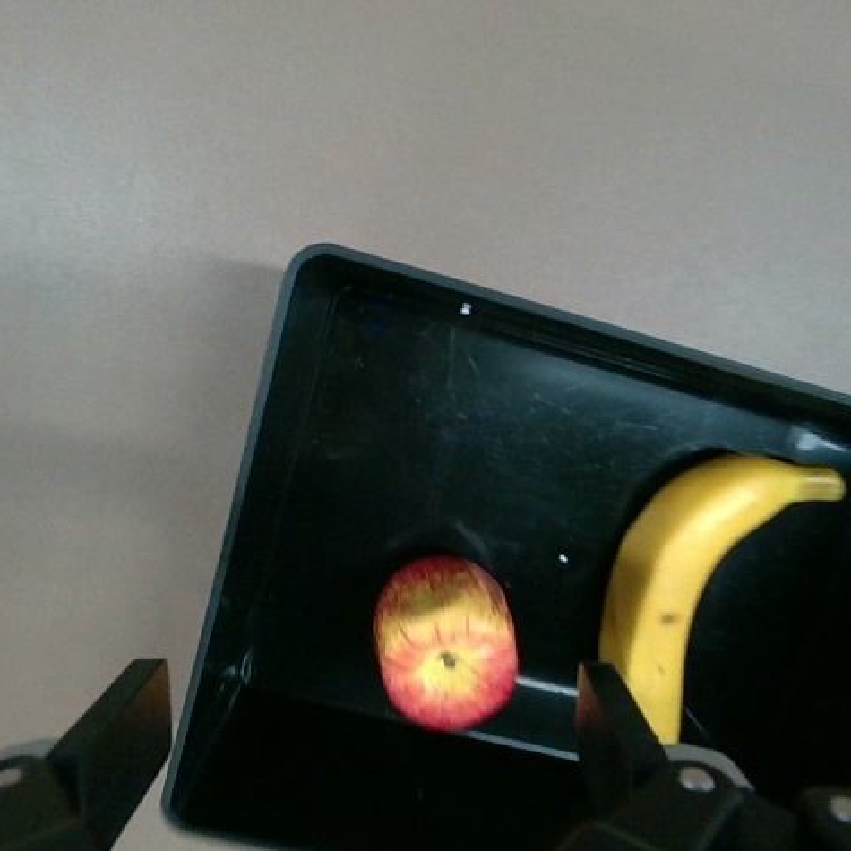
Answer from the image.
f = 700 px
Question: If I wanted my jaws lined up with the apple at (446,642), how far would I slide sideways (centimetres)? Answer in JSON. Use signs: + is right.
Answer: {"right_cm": 2.3}

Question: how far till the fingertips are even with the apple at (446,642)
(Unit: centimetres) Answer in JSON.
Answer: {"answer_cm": 13.9}

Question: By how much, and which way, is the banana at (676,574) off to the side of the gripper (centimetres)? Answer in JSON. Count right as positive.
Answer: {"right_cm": 13.4}

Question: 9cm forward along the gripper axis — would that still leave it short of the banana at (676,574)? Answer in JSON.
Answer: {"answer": true}

